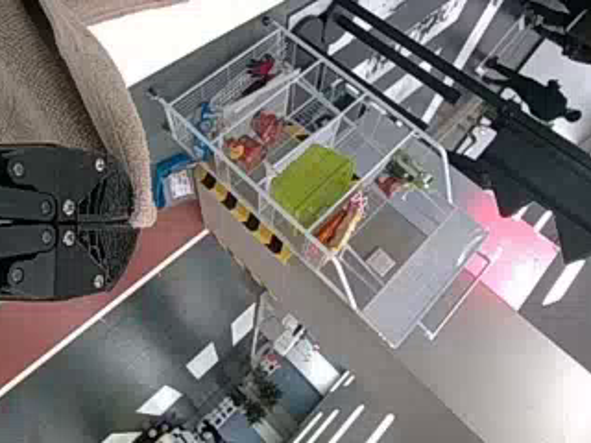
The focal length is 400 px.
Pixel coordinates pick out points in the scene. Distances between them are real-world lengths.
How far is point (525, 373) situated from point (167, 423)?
7.996 m

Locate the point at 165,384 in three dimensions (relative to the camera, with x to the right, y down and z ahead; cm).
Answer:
(-194.3, 243.5, 585.5)

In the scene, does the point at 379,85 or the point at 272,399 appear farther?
the point at 272,399

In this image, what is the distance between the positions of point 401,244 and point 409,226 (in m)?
0.132

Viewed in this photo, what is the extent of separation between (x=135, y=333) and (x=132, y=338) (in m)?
0.092

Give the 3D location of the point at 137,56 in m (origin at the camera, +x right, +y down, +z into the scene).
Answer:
(-0.213, -0.223, 0.526)

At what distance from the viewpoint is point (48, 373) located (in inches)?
110.94

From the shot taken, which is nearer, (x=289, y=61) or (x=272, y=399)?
(x=289, y=61)

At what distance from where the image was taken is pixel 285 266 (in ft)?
7.745

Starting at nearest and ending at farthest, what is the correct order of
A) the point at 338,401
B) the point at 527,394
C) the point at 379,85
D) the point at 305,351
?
the point at 527,394, the point at 379,85, the point at 338,401, the point at 305,351

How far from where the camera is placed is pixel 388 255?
2.272 meters

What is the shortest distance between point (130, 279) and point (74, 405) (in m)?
1.821

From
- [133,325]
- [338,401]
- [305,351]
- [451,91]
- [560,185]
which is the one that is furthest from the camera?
[305,351]

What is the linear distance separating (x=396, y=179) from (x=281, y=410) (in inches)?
506.92

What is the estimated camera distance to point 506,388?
2.009 m

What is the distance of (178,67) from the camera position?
1.714 m

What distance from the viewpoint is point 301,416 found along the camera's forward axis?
1291.6cm

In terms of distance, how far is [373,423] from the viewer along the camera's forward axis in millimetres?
6983

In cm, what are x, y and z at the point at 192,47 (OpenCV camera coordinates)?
(-15.5, -26.4, 59.5)

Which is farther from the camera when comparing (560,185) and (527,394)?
(527,394)

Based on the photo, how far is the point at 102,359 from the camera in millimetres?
3416

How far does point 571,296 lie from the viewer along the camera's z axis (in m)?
4.479

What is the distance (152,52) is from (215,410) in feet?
46.820
